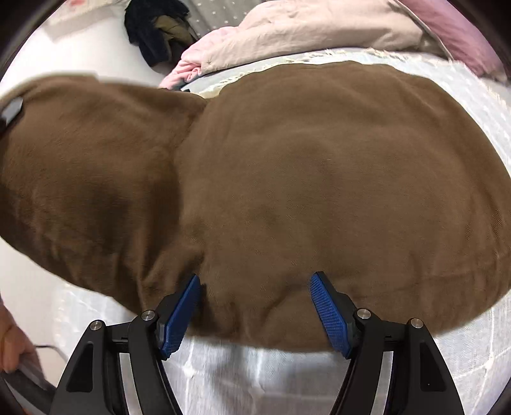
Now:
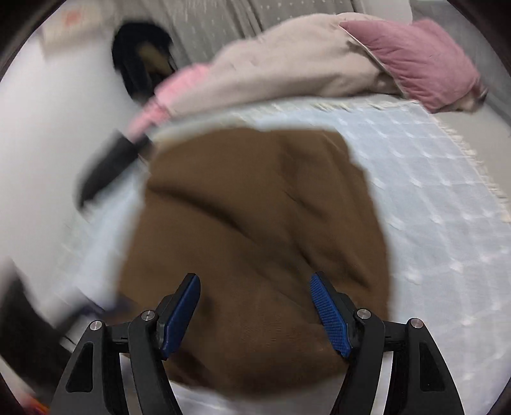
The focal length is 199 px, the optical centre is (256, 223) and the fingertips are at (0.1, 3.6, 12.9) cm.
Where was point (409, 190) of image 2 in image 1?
[485, 136]
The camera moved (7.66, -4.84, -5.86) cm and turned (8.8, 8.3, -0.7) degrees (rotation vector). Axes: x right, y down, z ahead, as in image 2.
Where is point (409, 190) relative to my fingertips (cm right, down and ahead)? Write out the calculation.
Same point in image 1: (485, 136)
Lens distortion: too large to triangulate
Estimated depth ≈ 22.5 cm
Right of the camera ≈ 22.7 cm
Down from the camera ≈ -5.0 cm
From the fingertips = (right, down, depth) - fingertips = (22.7, -5.0, 22.5) - (0.1, 3.6, 12.9) = (22.6, -8.6, 9.6) cm
If I closed now, would that point be between the fingertips? no
